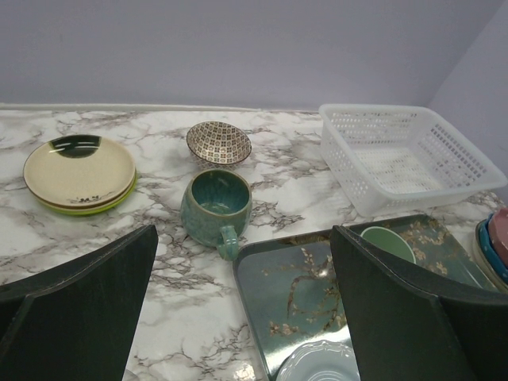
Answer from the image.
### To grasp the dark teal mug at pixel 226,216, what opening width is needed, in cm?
I'd estimate 10.0 centimeters.

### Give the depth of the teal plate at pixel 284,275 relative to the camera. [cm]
46.8 centimeters from the camera.

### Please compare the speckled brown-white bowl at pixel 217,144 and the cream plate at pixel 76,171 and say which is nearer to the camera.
Pretty sure it's the cream plate.

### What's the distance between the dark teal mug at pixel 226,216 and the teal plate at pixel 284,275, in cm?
~13.4 centimeters

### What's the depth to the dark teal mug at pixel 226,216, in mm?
I'd estimate 419 millimeters.

